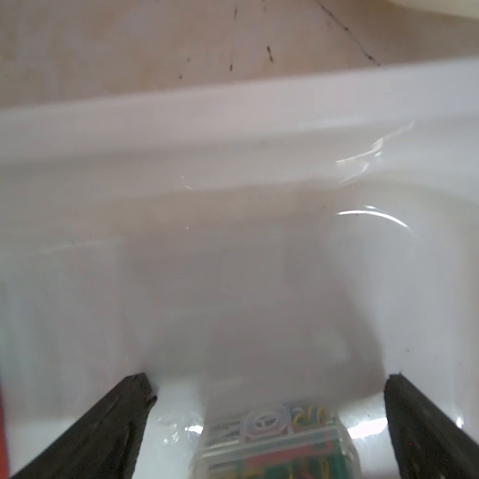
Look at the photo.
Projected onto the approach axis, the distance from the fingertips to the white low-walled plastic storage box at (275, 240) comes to 20 mm.
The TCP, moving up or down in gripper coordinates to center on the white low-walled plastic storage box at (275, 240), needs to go 45 mm up.
